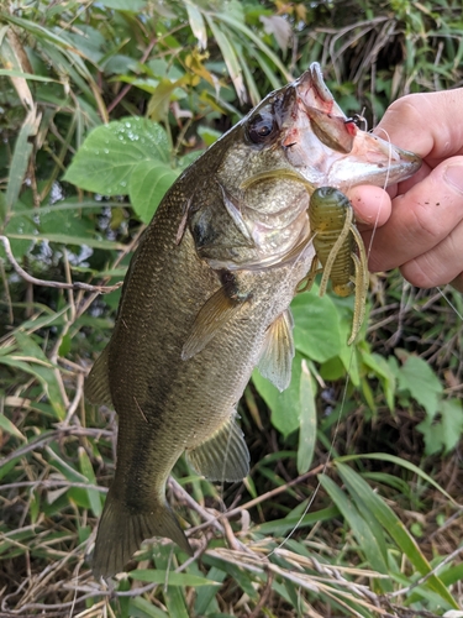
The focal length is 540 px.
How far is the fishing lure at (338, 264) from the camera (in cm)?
24.0
